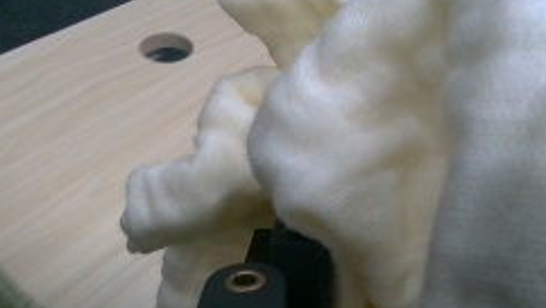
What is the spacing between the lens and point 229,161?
118 millimetres

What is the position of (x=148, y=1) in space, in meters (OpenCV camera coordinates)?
(-0.130, -0.162, 0.552)

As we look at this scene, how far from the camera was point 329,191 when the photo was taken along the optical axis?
82 mm

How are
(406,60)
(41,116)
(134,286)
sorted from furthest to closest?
(41,116), (134,286), (406,60)

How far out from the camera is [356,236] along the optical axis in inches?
3.20

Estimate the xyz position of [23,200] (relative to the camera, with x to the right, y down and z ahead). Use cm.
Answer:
(-17.0, 3.3, 36.4)

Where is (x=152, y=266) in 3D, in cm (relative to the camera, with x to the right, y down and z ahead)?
(-7.8, 7.5, 33.6)

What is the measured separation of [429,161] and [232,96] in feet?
0.22

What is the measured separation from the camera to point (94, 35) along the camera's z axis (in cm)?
50.0

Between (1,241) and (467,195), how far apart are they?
349 mm

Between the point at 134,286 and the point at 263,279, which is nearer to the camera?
the point at 263,279

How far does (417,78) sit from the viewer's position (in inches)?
3.00

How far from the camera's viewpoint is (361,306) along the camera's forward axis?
9.1cm

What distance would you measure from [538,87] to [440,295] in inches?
1.12

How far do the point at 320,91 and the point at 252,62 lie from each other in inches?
16.59

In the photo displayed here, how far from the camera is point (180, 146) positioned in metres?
0.41

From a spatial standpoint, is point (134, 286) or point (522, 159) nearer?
point (522, 159)

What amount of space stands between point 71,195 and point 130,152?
55 millimetres

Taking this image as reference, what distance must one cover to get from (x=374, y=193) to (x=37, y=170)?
35.4cm

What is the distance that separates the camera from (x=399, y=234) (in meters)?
0.08

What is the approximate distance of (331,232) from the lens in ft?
0.27

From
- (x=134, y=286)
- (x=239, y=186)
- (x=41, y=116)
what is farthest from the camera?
(x=41, y=116)
